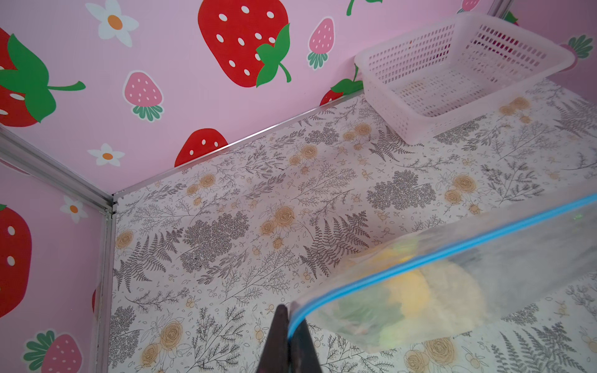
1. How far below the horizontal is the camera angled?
56°
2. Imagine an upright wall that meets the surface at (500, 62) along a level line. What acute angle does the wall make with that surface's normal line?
82°
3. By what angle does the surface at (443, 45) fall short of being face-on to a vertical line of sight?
78°
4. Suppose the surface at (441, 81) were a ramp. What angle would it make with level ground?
1°
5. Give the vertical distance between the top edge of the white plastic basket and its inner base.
10.1 cm
